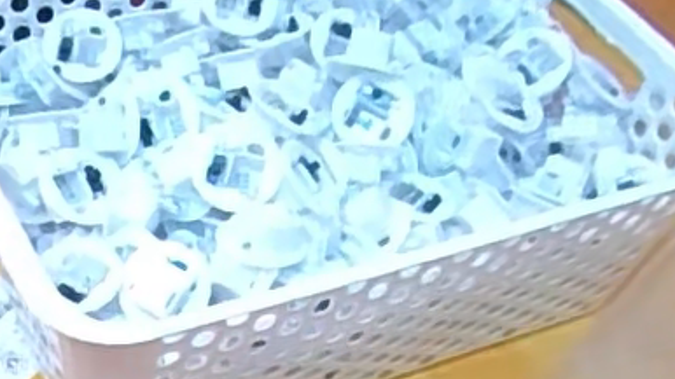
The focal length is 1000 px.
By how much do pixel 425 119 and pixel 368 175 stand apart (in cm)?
5.2

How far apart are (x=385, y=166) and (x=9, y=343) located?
0.18 metres

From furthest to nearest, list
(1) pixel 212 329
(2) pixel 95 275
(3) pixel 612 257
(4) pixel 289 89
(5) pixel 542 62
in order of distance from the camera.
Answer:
(5) pixel 542 62 → (3) pixel 612 257 → (4) pixel 289 89 → (2) pixel 95 275 → (1) pixel 212 329

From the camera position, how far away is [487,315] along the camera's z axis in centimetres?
43.5

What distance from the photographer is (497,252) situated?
0.38 meters

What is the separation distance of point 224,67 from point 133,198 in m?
0.07

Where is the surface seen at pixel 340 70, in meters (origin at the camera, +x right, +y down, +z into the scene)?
(0.000, -0.049, 0.426)

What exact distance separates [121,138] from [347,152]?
90mm

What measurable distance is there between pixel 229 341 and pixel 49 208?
0.10 metres

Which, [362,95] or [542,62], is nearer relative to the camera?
[362,95]

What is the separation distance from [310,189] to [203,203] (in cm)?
4.1

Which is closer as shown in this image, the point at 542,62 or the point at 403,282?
the point at 403,282

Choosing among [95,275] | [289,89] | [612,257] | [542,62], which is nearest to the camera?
[95,275]

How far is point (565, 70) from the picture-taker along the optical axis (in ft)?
1.58

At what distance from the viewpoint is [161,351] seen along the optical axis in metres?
0.32

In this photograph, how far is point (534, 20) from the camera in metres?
0.50

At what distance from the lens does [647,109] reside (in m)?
0.48

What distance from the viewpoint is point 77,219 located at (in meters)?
0.37

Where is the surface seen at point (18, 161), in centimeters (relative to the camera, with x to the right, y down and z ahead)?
(-12.4, -1.1, 38.2)

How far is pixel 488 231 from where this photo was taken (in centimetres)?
36.8

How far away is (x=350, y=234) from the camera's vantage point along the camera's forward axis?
38.0 centimetres

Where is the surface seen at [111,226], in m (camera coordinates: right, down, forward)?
(-0.086, 0.014, 0.373)

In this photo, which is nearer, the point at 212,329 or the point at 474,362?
the point at 212,329
